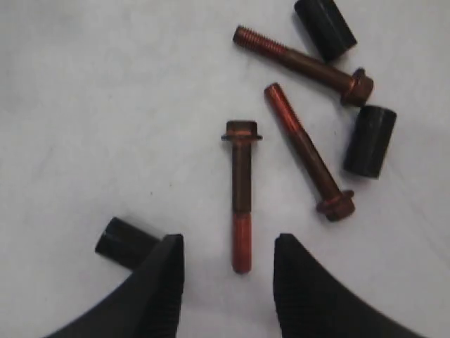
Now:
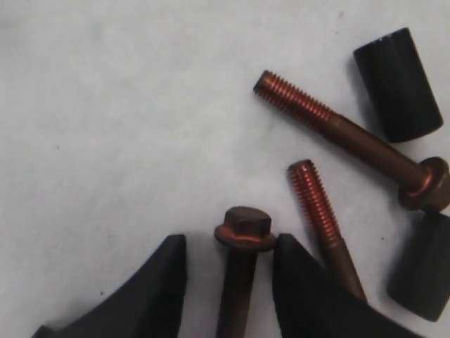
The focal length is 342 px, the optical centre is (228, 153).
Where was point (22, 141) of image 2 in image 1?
[84, 94]
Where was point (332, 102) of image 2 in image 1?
[285, 42]
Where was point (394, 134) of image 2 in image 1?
[327, 56]
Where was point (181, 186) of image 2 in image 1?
[193, 113]
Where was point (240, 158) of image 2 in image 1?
[230, 88]
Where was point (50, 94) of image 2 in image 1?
[98, 60]
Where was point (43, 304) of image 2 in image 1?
[112, 203]
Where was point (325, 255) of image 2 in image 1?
[295, 143]
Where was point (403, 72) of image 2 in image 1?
[326, 13]
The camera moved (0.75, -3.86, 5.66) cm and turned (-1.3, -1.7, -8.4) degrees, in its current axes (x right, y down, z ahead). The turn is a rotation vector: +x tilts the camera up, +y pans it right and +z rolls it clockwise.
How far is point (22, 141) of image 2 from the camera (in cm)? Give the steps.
In image 1: (84, 94)
Lens distortion: small
With the camera's turn undone = (84, 94) rotated by (1.3, 1.7, 8.4) degrees = (106, 67)
Parallax in x = 106 - 22 = 84 px
Pixels from centre = 106 - 228 = -122 px
Depth = (focal length × move right - pixels from centre × move ahead) / parallax = (342 × 0.75 - (-122) × 5.66) / 84 = (256.5 - (-690.52)) / 84 = 947.02 / 84 = 11.3 cm
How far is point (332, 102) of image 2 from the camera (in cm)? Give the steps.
In image 1: (285, 42)
Lens distortion: small
With the camera's turn undone = (285, 42) rotated by (1.3, 1.7, 8.4) degrees = (312, 43)
Parallax in y = 43 - 102 = -59 px
Pixels from centre = 43 - 153 = -110 px
Depth = (focal length × move down - pixels from centre × move ahead) / parallax = (342 × (-3.86) - (-110) × 5.66) / (-59) = (-1320.12 - (-622.6)) / (-59) = -697.52 / (-59) = 11.8 cm
